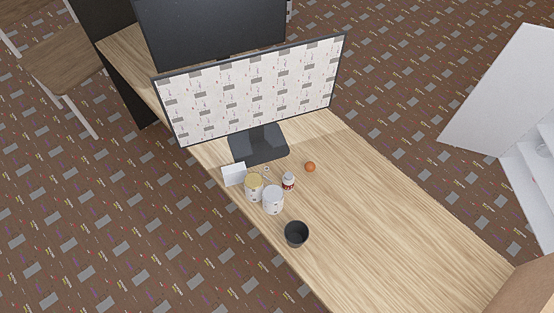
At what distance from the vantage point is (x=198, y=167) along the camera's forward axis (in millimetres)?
2194

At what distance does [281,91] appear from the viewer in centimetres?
118.7

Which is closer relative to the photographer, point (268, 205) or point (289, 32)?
point (268, 205)

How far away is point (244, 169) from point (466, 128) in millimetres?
1533

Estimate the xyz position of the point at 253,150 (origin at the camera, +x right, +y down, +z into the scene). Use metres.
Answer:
(-0.093, -0.022, 1.405)

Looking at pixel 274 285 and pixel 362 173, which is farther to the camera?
pixel 274 285

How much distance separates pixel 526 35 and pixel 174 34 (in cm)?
148.0

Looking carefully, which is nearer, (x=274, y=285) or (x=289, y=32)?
(x=274, y=285)

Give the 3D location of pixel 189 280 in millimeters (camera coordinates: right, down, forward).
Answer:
(-451, 644, 1862)

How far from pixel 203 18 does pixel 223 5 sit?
0.278ft

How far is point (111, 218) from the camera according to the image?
2.024 metres

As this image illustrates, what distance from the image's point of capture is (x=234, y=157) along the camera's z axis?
138.9cm

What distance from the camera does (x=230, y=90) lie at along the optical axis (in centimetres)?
109.5

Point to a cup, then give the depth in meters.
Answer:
(296, 233), 1.248 meters

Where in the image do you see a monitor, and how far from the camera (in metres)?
[208, 29], 1.340 metres

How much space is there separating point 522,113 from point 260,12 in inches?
59.30

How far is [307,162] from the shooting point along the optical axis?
1.356 metres

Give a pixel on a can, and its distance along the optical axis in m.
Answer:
[253,186], 1.205 m

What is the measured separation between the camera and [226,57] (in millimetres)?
1504

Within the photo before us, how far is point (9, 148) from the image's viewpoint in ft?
7.343
